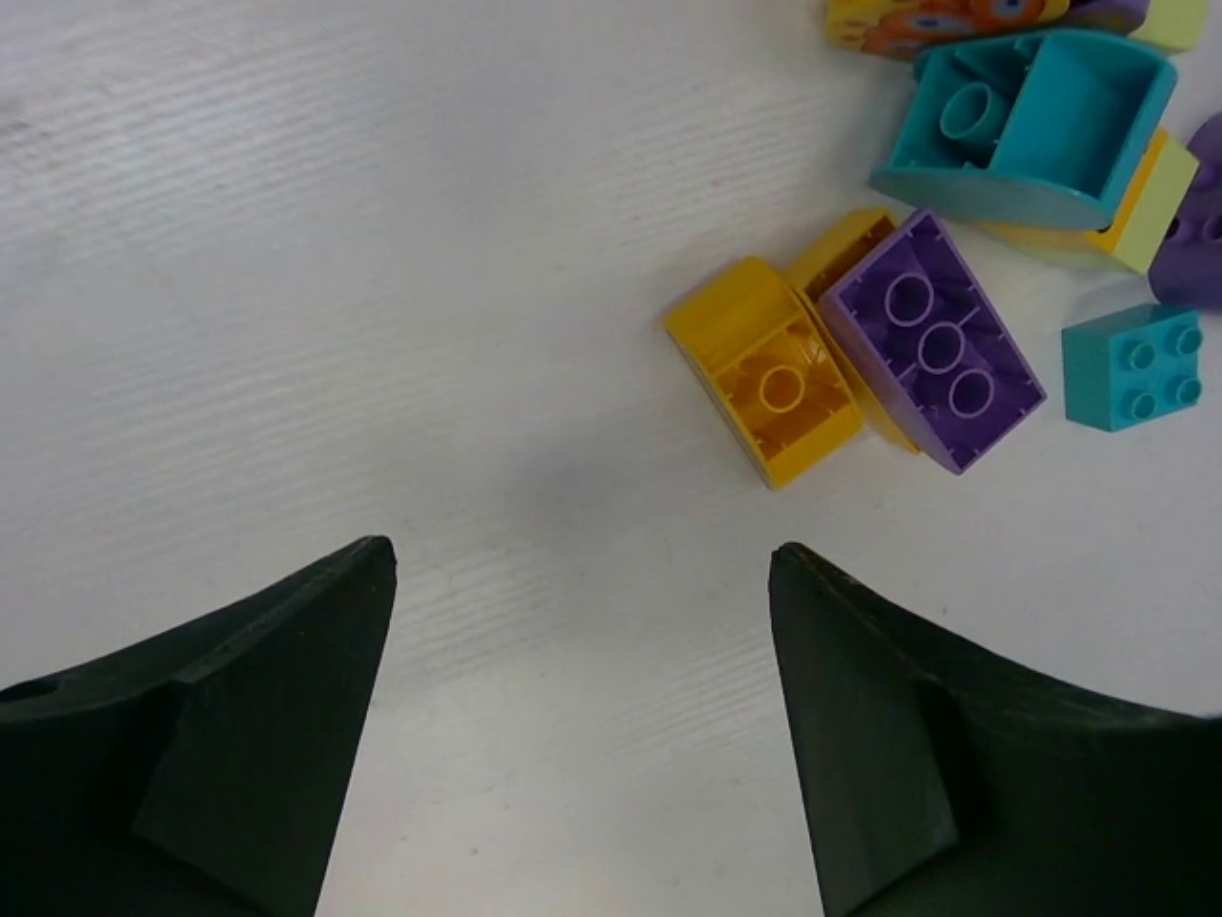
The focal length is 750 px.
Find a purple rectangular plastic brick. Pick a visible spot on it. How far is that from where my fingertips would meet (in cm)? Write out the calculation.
Where the fingertips would meet: pixel (575, 555), depth ≈ 14.9 cm
Purple rectangular plastic brick: pixel (913, 319), depth ≈ 18.4 cm
Forward = object depth - fingertip depth = 18.4 - 14.9 = 3.5 cm
Right of the fingertips ≈ 8.2 cm
Down from the fingertips ≈ -5.4 cm
Total distance = √(forward² + right² + down²) = √(3.5² + 8.2² + (-5.4)²) = 10.4 cm
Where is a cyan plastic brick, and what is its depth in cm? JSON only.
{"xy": [1131, 362], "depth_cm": 22.1}
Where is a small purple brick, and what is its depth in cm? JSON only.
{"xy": [1186, 272], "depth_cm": 22.5}
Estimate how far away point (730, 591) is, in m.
0.243
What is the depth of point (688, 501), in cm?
23.0
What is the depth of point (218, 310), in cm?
18.8
